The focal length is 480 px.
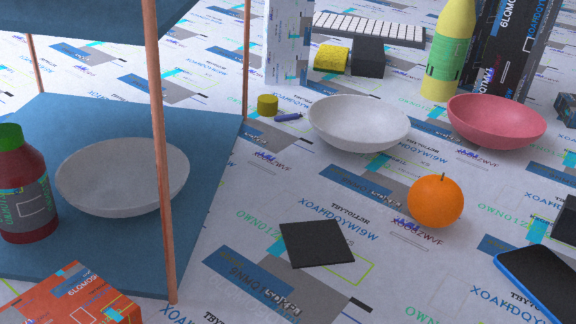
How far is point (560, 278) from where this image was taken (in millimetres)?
481

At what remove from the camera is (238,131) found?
0.689 metres

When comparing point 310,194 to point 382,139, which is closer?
point 310,194

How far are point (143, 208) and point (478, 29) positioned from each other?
0.672m

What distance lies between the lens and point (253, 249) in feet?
1.623

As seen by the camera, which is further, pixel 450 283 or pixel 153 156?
pixel 153 156

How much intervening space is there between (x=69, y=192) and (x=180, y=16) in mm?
259

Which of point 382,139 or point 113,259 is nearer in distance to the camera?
point 113,259

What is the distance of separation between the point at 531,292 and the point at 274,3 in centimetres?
55.0

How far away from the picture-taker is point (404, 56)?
1.018 meters

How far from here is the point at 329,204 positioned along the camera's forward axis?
1.864 feet

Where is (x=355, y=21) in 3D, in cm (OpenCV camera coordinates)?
(16.2, -33.9, 114.7)

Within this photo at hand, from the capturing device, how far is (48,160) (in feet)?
1.925

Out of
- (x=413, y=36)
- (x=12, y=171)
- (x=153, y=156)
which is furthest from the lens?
(x=413, y=36)

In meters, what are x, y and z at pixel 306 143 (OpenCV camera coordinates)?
(0.026, -0.026, 0.682)

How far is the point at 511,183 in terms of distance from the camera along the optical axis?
63.5 cm

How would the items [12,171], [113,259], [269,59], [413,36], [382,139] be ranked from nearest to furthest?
[12,171] < [113,259] < [382,139] < [269,59] < [413,36]

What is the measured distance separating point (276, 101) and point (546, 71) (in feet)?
2.072

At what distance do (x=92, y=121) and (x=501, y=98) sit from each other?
0.629 meters

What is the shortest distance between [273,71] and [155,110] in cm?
52.6

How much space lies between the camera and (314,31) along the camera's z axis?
1.101 m

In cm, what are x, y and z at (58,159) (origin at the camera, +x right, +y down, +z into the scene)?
(-28.5, -0.4, 59.1)

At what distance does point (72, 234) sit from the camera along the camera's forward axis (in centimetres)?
48.1
